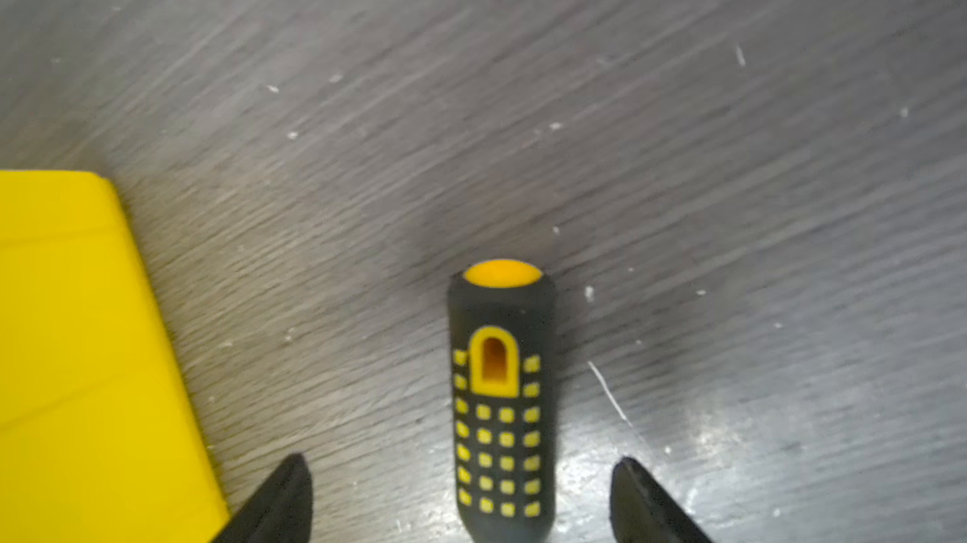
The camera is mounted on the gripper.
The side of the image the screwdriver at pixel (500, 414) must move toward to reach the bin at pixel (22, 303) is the left.
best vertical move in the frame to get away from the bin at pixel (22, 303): down
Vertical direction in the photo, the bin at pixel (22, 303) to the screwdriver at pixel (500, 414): down.
